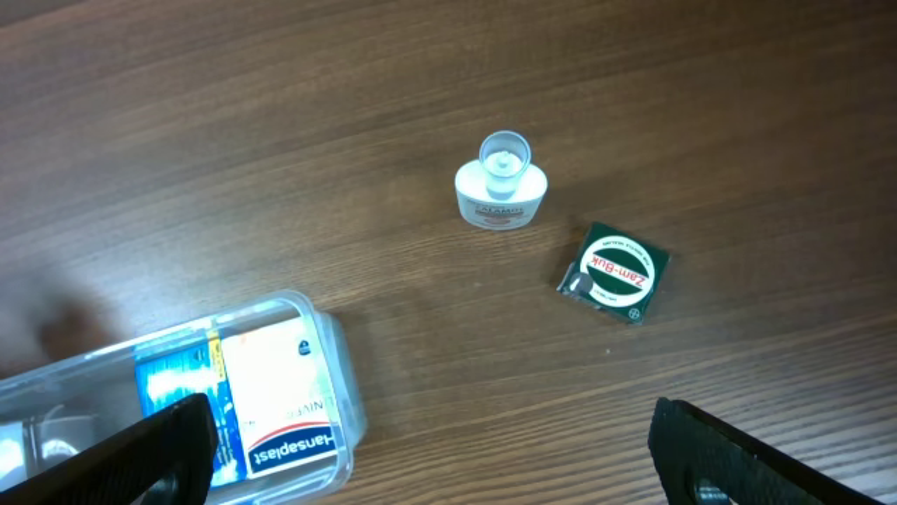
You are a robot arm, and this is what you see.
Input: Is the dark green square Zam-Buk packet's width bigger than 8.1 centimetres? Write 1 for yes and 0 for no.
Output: 0
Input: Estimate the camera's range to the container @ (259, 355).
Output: 35.3 centimetres.
